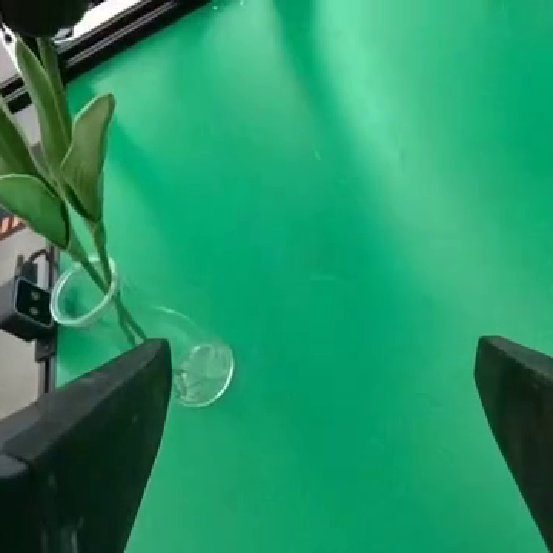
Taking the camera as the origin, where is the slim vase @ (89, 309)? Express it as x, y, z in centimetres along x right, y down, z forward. (-11.5, 2.0, 29.5)
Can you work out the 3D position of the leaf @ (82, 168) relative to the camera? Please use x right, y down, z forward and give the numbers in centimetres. (-7.9, -4.2, 19.6)
